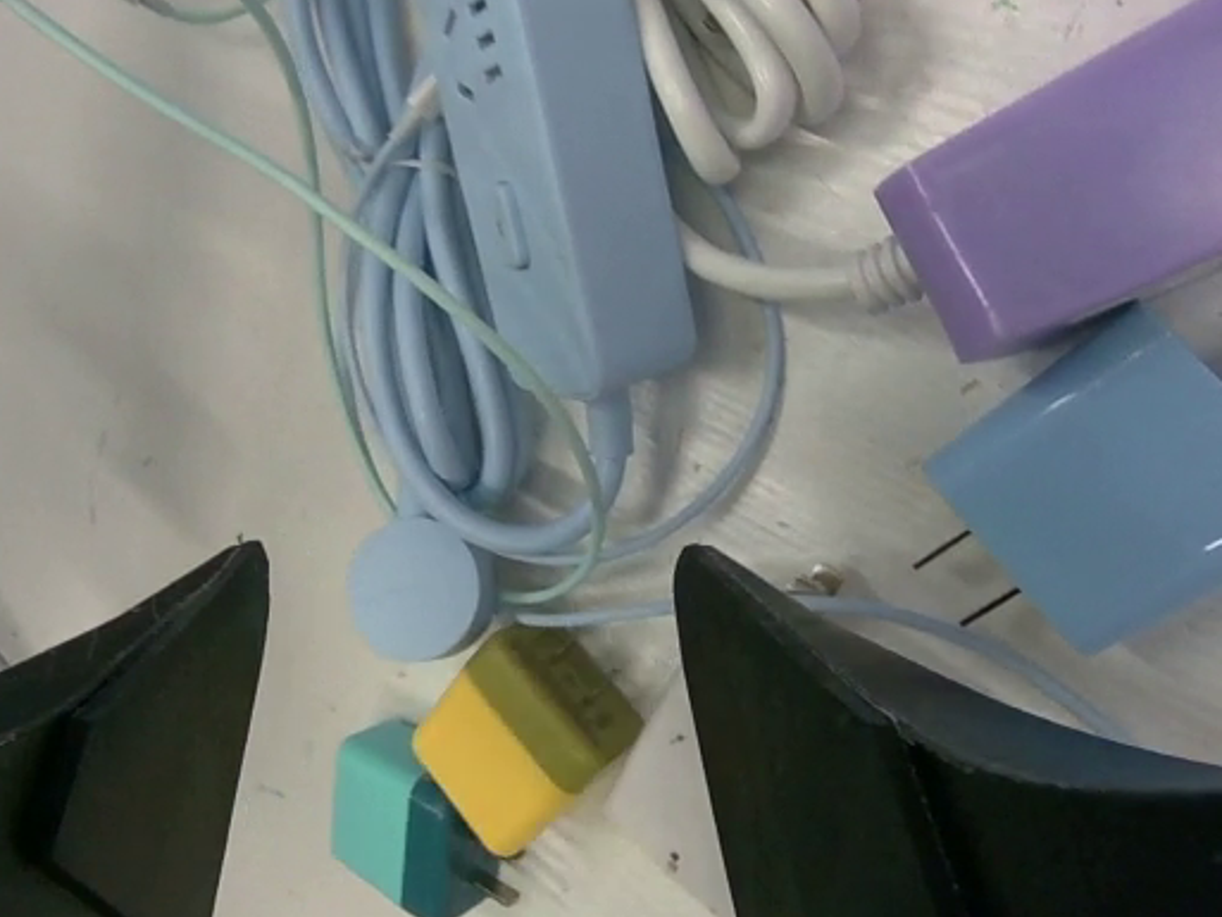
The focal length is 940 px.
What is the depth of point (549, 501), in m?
0.244
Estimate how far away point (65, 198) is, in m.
0.388
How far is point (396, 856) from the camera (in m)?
0.253
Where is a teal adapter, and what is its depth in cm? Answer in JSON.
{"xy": [401, 822], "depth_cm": 25.1}
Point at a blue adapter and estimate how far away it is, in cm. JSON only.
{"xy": [1104, 477], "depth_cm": 14.4}
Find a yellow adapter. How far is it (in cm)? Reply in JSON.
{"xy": [544, 732], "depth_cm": 22.1}
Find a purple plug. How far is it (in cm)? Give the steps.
Pixel: (1068, 179)
Edge pixels: (1042, 88), (1155, 287)
Apparent span = √((1155 − 1042)² + (287 − 88)²) = 229 px
True span ≈ 3.1 cm
Depth = focal length × true span / apparent span = 940 × 3.1 / 229 = 12.7 cm
